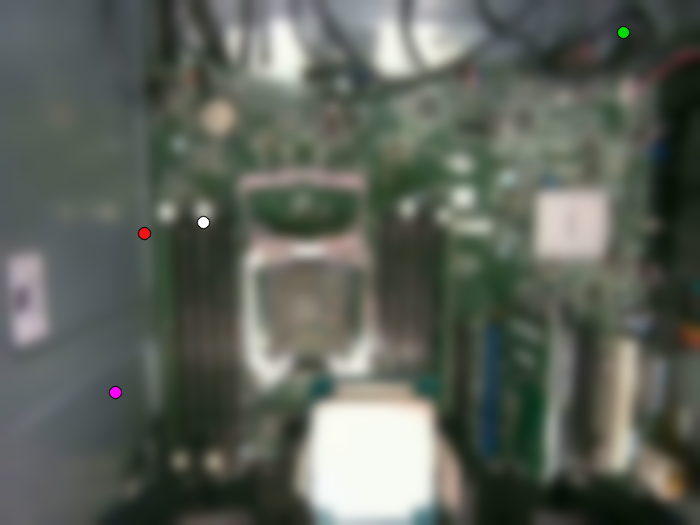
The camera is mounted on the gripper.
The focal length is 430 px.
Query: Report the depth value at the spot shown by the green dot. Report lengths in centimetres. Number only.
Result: 26.1
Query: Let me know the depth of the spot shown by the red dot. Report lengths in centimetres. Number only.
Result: 25.0
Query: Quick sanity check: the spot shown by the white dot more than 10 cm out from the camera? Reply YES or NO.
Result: YES
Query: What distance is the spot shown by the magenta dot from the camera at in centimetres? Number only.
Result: 21.6
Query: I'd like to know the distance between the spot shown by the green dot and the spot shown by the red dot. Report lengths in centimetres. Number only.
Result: 31.2
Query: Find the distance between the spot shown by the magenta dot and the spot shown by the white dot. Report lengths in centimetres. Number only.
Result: 10.2
